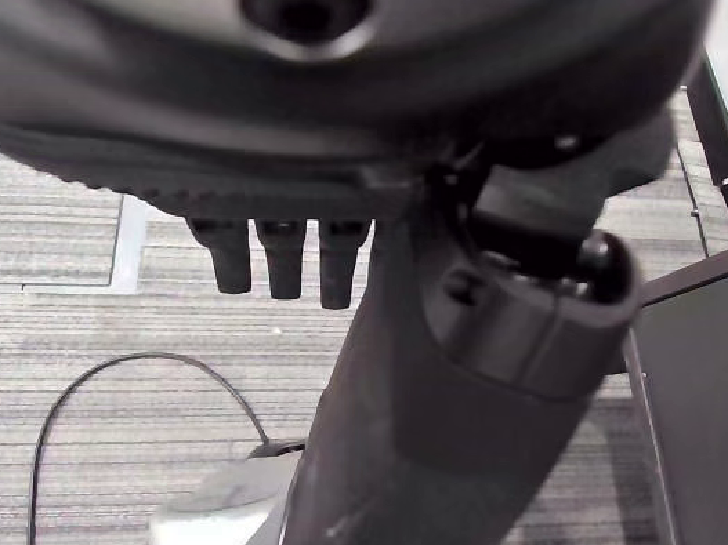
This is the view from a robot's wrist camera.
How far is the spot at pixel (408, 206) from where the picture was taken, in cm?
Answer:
6.9cm
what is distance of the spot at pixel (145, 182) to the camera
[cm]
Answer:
6.2cm
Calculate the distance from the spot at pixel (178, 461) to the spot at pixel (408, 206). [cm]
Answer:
59.2cm
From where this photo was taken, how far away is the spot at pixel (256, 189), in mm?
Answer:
65mm
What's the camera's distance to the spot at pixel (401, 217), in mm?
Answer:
71mm
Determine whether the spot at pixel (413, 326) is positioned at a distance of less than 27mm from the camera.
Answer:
Nope
